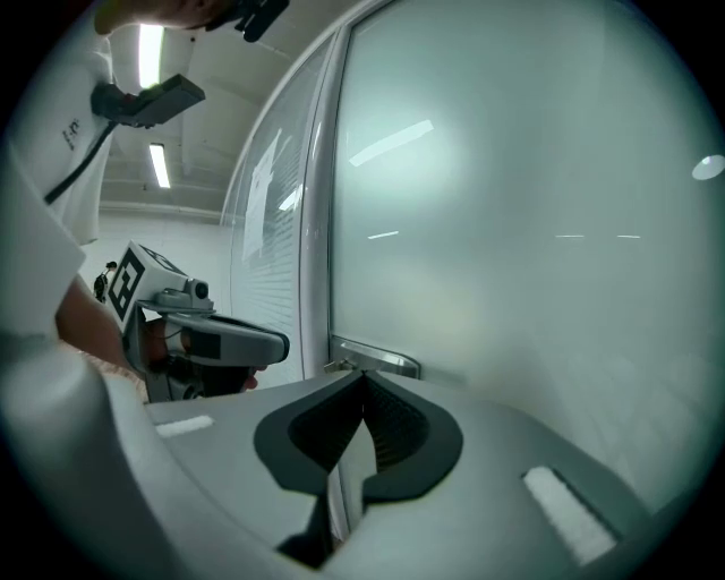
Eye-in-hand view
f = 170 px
Q: For the handle at 383,358 and pixel 497,224, whose distance to the camera is larger?
A: the handle at 383,358
Q: Compute the depth of pixel 416,255 in camera coordinates. Report lengths in inches.
A: About 8.1 inches.
Q: how far away is pixel 412,215 from the camera in this shot
Report lengths in inches.
A: Roughly 8.1 inches.
Q: Can you measure the handle at 383,358 to pixel 238,254 in inches?
A: Around 37.6 inches.
Q: Which has the larger depth value, pixel 472,229 or pixel 384,227?
A: Pixel 384,227.
Q: Would you say pixel 307,354 sits under 6 inches away from the camera?
A: no
Q: From the camera, how far is pixel 238,254 in inches?
A: Roughly 31.4 inches.
Q: Please estimate how far pixel 307,354 lies from pixel 497,224. Report lengths in inches.
A: Approximately 13.4 inches.
